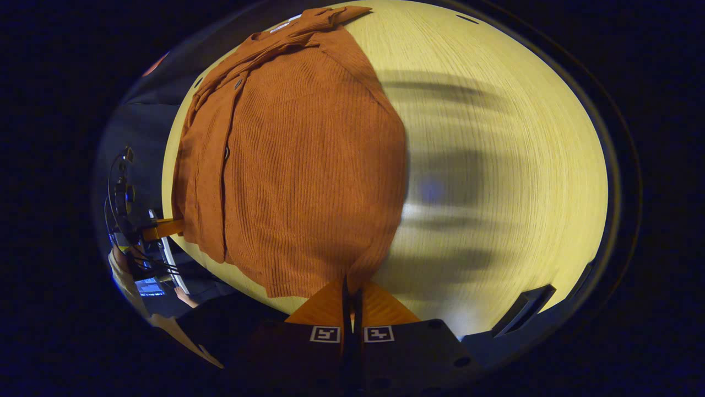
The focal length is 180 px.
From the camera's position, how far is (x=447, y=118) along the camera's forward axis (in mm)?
108

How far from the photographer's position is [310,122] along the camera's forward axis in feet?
0.438

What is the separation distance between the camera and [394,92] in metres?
0.119

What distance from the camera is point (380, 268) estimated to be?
130 millimetres

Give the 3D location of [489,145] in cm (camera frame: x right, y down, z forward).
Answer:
(10.5, -5.0, 10.0)

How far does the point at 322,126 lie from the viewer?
131 millimetres

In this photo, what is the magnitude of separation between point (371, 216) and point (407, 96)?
4.55 inches

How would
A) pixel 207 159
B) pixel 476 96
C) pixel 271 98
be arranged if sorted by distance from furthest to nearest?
pixel 207 159 → pixel 271 98 → pixel 476 96

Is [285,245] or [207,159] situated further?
[207,159]

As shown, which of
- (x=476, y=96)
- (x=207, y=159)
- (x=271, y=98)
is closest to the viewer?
(x=476, y=96)

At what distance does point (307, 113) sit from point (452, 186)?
0.137 meters

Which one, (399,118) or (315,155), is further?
(315,155)

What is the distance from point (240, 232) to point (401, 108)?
0.693ft

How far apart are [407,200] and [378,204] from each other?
0.022m

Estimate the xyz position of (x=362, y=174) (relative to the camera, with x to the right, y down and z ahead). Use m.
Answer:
(0.007, -0.023, 0.124)

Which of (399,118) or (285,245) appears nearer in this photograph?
(399,118)

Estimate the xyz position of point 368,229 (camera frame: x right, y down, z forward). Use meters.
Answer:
(0.011, 0.022, 0.126)

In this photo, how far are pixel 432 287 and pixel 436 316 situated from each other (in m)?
0.042

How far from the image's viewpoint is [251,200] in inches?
6.30

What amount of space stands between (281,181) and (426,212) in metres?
0.123

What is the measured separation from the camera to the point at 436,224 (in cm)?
11.6

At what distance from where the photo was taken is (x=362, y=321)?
7.5cm

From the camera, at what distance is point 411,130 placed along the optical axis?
118 millimetres
